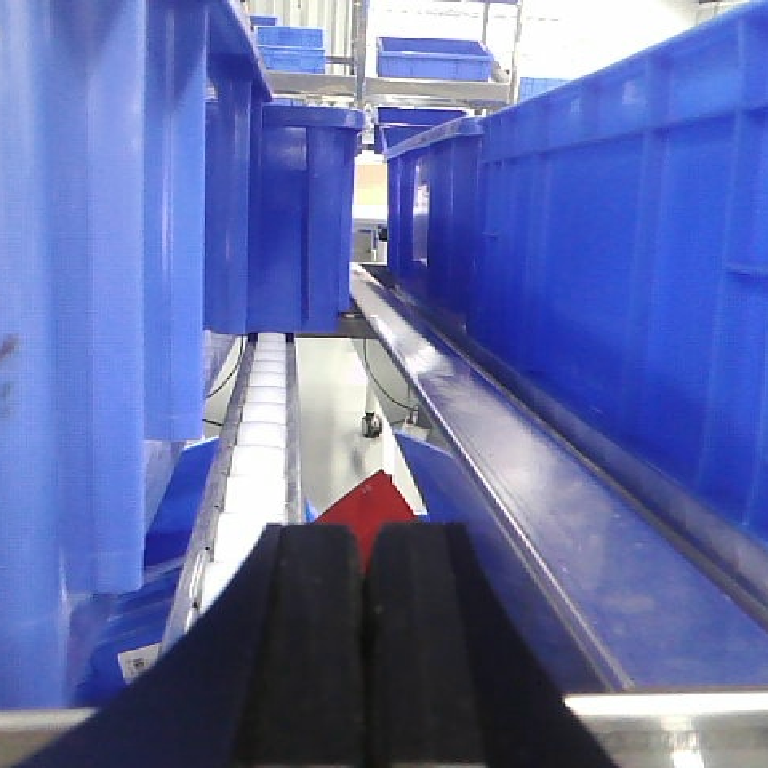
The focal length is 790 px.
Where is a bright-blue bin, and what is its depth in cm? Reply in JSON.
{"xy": [432, 168], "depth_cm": 71.2}
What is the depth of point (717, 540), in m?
0.276
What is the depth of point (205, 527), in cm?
31.5
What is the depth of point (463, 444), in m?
0.362
